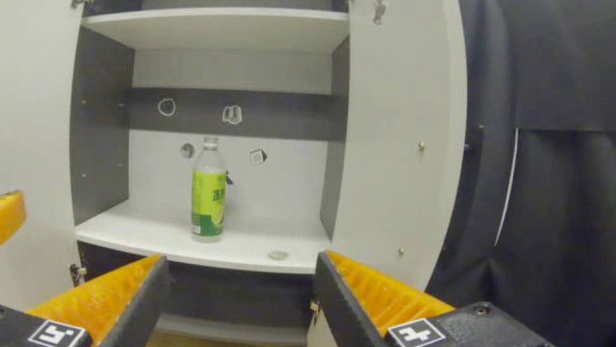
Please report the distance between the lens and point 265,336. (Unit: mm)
576 mm

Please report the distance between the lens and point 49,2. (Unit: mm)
253 mm

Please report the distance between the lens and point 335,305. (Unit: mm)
121 mm

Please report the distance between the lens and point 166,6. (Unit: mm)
588 mm

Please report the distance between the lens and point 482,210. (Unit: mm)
1035 mm

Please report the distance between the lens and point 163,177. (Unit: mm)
677 mm

